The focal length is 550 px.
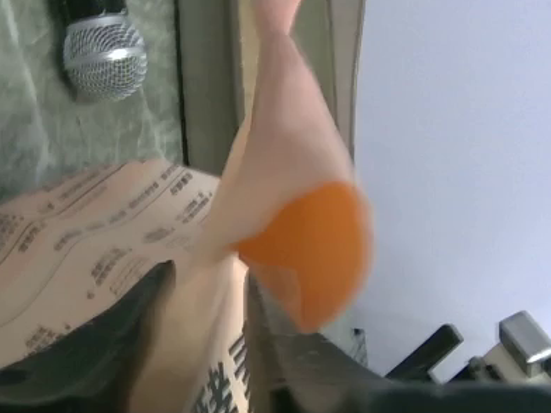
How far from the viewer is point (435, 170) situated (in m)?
0.90

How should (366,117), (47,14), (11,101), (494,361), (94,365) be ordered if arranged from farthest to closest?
(366,117) > (494,361) > (47,14) > (11,101) > (94,365)

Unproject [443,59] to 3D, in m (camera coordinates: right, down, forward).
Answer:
(0.253, -0.222, 0.855)

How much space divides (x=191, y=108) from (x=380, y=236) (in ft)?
1.92

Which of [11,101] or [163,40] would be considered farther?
[163,40]

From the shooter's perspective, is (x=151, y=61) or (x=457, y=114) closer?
(x=151, y=61)

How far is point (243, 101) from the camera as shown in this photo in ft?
1.38

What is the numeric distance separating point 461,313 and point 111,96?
774mm

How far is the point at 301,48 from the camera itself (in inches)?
25.42

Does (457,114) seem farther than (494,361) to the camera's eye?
Yes

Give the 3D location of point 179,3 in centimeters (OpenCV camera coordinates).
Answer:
(-8.0, -16.7, 44.9)

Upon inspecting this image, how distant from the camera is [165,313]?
129 millimetres

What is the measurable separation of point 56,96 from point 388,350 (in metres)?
0.83

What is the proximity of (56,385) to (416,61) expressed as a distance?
2.866 feet

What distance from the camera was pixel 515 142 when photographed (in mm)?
849

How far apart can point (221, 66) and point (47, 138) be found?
15.2 cm

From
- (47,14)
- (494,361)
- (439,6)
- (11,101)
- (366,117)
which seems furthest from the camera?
(366,117)

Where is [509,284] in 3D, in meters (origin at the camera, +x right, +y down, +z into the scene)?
(0.371, 0.125, 0.903)

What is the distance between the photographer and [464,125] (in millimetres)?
868

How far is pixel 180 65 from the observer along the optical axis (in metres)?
0.46

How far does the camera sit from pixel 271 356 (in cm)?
8.7

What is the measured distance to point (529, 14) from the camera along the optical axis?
2.632ft

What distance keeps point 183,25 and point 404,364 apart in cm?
35.6
